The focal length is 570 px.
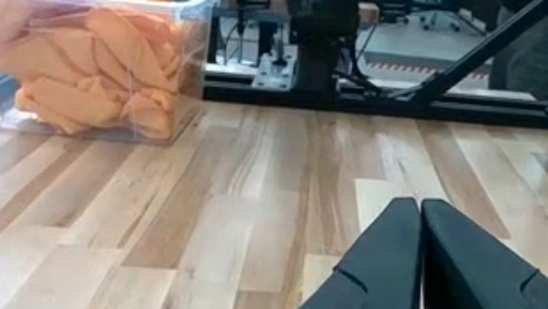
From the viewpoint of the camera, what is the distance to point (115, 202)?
511mm

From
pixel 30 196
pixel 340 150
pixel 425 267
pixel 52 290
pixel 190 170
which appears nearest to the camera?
pixel 425 267

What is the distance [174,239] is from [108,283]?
0.217ft

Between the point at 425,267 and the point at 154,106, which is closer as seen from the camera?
the point at 425,267

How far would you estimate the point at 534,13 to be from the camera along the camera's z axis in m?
0.688

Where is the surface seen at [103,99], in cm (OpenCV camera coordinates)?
(-16.4, -5.5, 59.7)

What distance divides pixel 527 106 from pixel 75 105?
0.585 m

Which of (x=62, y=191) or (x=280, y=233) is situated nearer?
(x=280, y=233)

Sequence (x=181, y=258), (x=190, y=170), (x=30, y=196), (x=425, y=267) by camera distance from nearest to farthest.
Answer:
(x=425, y=267) → (x=181, y=258) → (x=30, y=196) → (x=190, y=170)

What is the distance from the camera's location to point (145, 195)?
1.715ft

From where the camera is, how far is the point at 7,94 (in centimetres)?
62.6

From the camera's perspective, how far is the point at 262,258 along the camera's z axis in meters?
0.437

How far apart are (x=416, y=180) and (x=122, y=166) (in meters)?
0.286

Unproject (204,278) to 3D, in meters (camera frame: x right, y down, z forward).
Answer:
(-0.046, 0.085, 0.415)

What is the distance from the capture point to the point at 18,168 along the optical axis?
56.0cm

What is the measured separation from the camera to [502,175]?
597mm

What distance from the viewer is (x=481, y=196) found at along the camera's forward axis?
0.544 m

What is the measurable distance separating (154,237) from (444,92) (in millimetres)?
453

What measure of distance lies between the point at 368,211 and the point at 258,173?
0.121 meters

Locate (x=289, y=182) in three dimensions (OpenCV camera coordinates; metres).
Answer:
(0.016, 0.027, 0.557)

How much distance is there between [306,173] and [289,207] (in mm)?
76

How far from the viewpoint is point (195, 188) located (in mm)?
541

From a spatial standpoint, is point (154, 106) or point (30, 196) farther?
point (154, 106)
